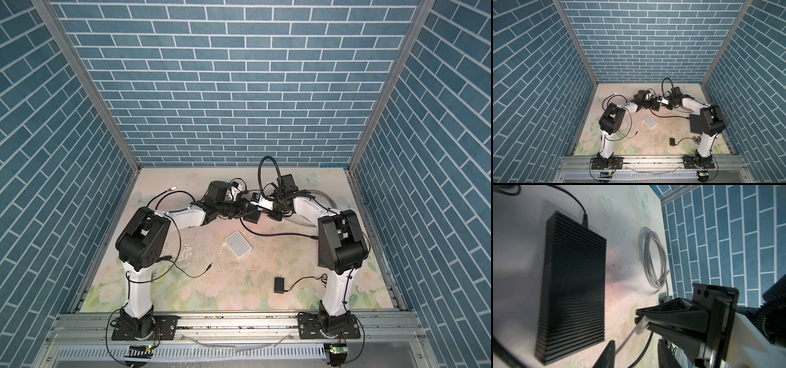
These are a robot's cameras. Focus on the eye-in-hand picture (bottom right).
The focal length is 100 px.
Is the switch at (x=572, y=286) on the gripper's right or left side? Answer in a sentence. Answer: In this image, the switch at (x=572, y=286) sits on the gripper's left.
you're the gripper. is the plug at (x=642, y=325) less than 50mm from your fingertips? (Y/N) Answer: Y
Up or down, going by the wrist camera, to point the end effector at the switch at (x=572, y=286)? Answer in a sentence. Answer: Aiming the end effector at the switch at (x=572, y=286) requires, in the camera image, a move up.
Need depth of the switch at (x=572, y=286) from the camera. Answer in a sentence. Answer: The switch at (x=572, y=286) has a depth from the camera of 115mm.
